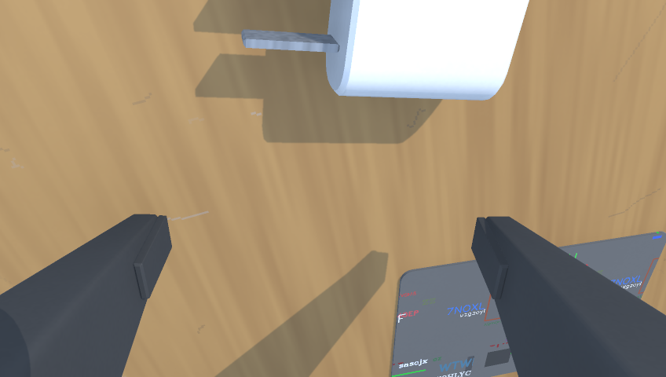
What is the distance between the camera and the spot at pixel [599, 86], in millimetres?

119 mm.

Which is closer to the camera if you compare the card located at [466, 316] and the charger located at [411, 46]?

The charger.

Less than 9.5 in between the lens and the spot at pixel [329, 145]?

Yes.

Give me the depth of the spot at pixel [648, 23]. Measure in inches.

4.5 in.

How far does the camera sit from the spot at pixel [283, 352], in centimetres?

14.4 cm.

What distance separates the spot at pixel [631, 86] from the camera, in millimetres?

121 mm.

